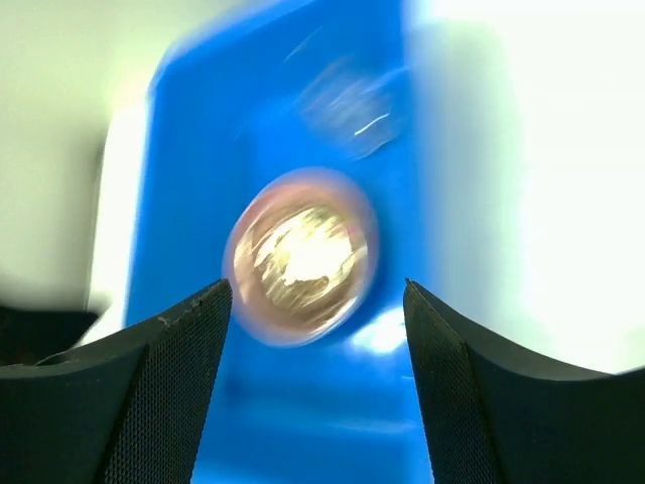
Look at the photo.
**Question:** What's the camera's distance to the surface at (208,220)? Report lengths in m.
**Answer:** 0.569 m

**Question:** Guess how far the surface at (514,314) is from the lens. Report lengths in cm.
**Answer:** 39.4 cm

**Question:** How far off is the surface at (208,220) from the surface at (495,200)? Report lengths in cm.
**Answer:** 38.3 cm

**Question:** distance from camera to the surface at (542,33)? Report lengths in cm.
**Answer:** 43.6 cm

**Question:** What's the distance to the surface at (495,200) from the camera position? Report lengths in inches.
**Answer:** 16.7 in

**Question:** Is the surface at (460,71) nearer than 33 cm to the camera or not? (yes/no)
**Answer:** no

